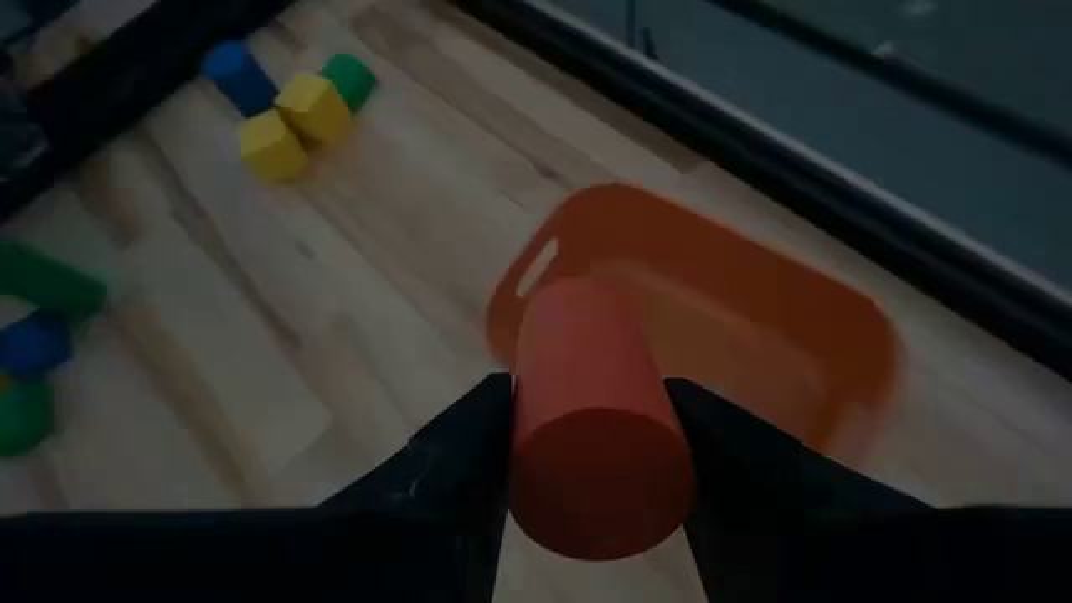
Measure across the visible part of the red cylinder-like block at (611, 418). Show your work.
True size ≈ 2.6 cm
Endpoints: (515, 418), (677, 418)
Size in the image = 677 - 515 = 162 px
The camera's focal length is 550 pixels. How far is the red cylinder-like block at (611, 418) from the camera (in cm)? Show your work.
Distance from the camera = focal length * true size / size in the image = 550 * 2.6 / 162 = 8.8 cm
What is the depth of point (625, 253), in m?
0.271
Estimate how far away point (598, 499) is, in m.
0.088
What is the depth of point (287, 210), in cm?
35.5
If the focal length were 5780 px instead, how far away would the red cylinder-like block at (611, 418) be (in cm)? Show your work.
Distance from the camera = focal length * true size / size in the image = 5780 * 2.6 / 162 = 92.8 cm
